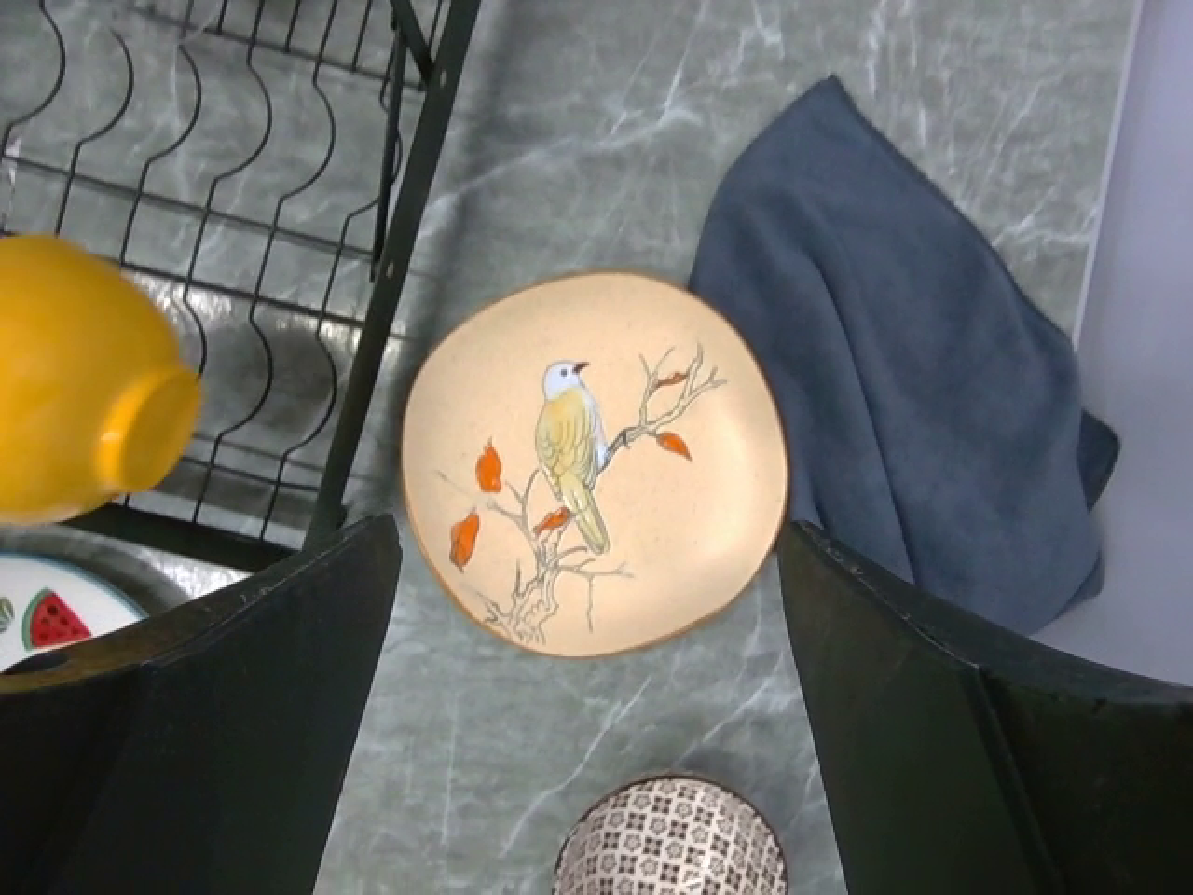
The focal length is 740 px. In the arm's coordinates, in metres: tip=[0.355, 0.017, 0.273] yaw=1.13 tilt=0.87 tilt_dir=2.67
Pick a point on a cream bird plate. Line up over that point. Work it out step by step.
Cream bird plate: at (597, 467)
Where the gripper would land: (588, 476)
Error right in the picture ≈ 0.005 m
Error up in the picture ≈ 0.005 m
Picture right, in the arm's axes = (cos(yaw), sin(yaw)) = (cos(1.13), sin(1.13)) = (0.427, 0.904)
Picture up, in the arm's axes = (-sin(yaw), cos(yaw)) = (-0.904, 0.427)
Move = error right × picture right + error up × picture up = 0.005 × (0.427, 0.904) + 0.005 × (-0.904, 0.427) = (-0.002, 0.007) m
Target = tip + move = (0.355, 0.017) + (-0.002, 0.007) = (0.353, 0.024) m
Length of the move = √((-0.002)² + 0.007²) = 0.007 m
Lined up already (within 0.02 m)? 0.007 < 0.02, so yes
